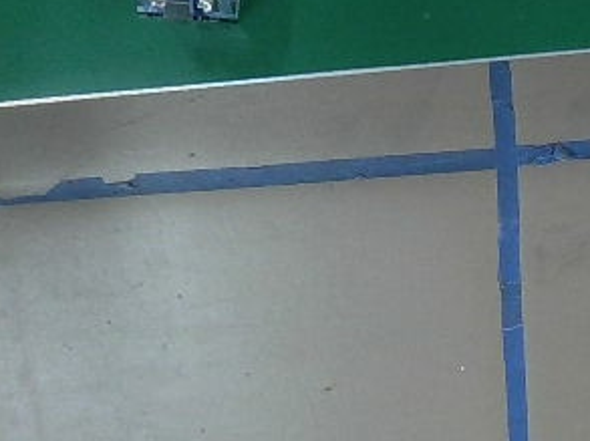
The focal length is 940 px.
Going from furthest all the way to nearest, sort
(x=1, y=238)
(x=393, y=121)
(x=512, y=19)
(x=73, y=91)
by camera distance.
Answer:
(x=1, y=238), (x=393, y=121), (x=73, y=91), (x=512, y=19)

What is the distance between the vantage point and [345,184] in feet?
1.451

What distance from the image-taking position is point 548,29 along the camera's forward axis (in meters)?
0.346

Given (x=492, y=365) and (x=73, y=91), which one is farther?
(x=492, y=365)

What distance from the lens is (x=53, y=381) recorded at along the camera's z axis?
47.9cm

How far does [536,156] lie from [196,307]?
0.587ft

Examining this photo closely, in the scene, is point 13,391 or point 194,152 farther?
point 13,391

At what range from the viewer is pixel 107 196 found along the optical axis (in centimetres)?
45.6

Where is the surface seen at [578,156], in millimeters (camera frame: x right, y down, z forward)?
(132, -30, 427)

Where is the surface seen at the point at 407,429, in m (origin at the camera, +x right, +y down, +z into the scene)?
(0.056, 0.105, 0.465)

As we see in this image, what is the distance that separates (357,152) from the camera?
43.9 cm

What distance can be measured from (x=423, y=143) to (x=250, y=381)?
0.146 meters

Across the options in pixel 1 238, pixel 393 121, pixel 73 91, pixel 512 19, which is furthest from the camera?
pixel 1 238

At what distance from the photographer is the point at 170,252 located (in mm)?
459

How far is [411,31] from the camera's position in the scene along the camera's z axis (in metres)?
0.352

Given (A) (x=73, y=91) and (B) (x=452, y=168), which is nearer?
(A) (x=73, y=91)

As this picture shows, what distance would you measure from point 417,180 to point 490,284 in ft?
0.204

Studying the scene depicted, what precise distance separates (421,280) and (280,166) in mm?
87

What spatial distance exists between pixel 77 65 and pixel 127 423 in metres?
0.195

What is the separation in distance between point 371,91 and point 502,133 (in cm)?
6.4

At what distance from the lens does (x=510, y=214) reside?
43.7cm

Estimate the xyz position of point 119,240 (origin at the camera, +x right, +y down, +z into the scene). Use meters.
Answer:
(-0.083, 0.010, 0.460)

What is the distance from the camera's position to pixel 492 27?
34.8 centimetres
